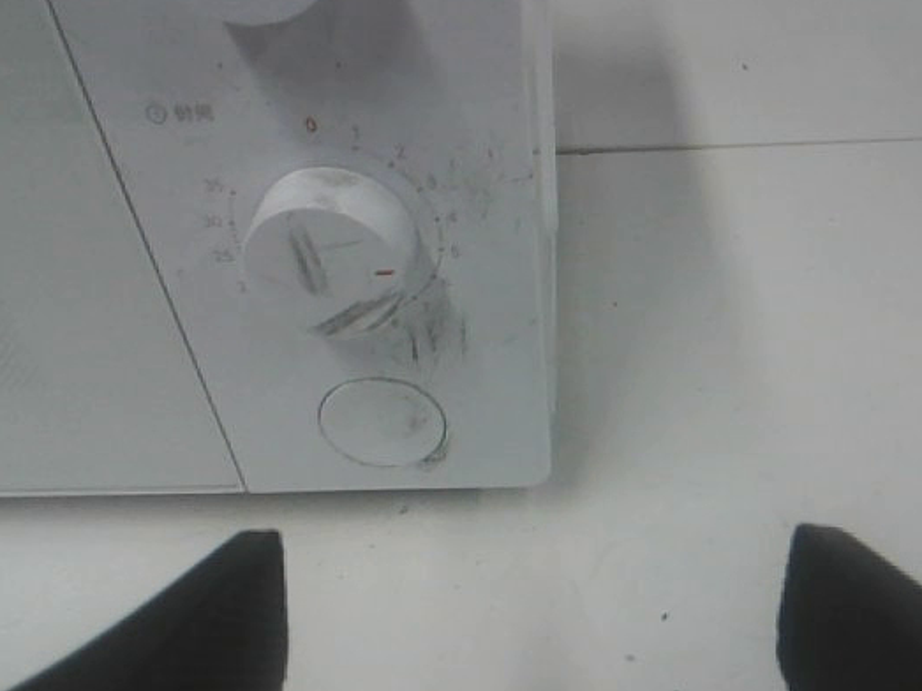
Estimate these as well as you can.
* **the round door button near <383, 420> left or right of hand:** left
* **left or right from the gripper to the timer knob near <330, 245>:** left
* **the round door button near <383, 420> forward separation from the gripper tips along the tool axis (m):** 0.122
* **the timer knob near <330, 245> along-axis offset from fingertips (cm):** 8.4
